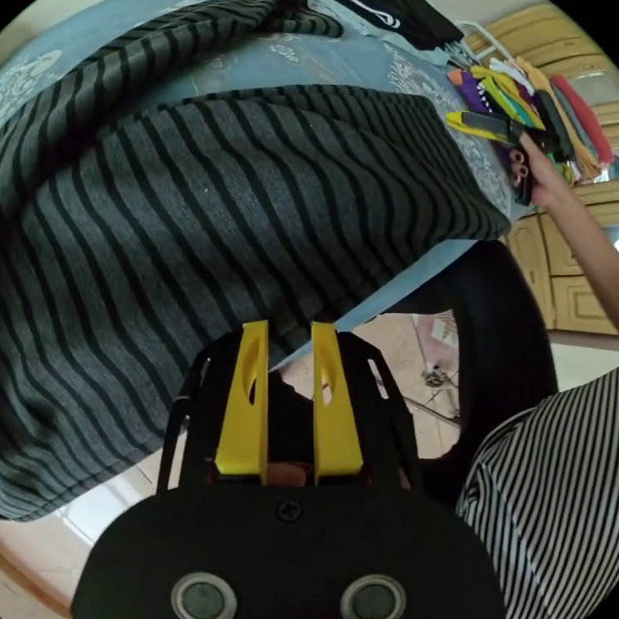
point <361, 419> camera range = 73 millimeters
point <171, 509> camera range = 37 millimeters
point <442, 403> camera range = 1224 millimeters
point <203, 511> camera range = 39 millimeters
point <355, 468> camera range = 59 millimeters
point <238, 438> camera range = 63 millimeters
